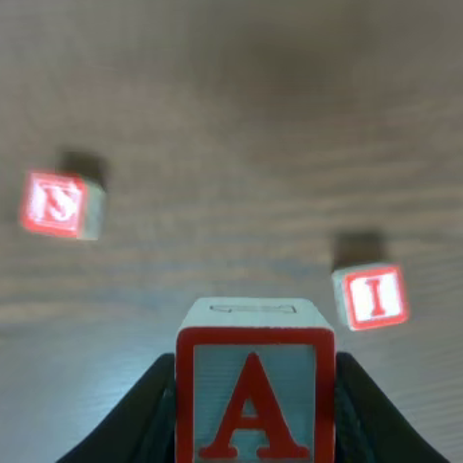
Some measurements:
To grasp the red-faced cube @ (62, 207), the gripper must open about 0.039 m.
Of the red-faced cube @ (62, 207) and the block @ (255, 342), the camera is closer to the block.
